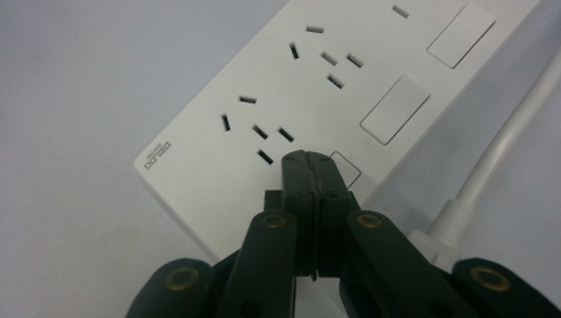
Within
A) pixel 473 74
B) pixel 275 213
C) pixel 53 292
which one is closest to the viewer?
pixel 275 213

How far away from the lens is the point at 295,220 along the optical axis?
72 millimetres

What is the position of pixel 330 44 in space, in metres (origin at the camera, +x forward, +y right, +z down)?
(0.128, 0.022, -0.051)

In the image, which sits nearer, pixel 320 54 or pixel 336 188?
pixel 336 188

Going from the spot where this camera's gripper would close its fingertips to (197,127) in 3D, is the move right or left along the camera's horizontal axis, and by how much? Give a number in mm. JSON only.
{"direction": "left", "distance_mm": 45}

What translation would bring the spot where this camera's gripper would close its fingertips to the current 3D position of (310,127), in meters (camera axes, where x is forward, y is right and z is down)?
(0.009, 0.004, -0.019)

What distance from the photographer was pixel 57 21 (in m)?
0.178

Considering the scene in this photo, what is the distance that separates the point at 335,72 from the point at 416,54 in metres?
0.035

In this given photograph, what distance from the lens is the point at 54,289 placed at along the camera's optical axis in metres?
0.144

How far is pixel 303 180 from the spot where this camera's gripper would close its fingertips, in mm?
31

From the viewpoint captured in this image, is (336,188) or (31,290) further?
(31,290)

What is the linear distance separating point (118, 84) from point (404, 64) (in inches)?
5.96

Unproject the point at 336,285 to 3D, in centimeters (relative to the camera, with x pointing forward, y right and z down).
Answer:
(13.0, 2.6, 5.7)

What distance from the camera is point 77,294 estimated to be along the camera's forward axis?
14.2 cm

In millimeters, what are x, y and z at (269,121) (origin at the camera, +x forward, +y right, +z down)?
(124, -5, -16)

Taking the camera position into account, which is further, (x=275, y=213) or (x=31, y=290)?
(x=31, y=290)

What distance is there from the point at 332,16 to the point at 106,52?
0.133 m

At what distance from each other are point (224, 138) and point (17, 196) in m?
0.127

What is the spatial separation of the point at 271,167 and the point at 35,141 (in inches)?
5.63

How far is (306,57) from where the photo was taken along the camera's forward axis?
128 millimetres

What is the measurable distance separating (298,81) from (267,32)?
29mm

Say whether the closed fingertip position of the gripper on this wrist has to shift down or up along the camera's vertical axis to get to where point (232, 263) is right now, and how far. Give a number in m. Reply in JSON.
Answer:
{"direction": "down", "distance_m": 0.019}

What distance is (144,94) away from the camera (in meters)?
0.161

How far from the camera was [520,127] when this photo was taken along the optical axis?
10.9 cm

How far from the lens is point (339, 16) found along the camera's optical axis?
130mm

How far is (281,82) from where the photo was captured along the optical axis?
0.127 meters

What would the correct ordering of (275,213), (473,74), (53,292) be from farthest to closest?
(53,292) → (473,74) → (275,213)
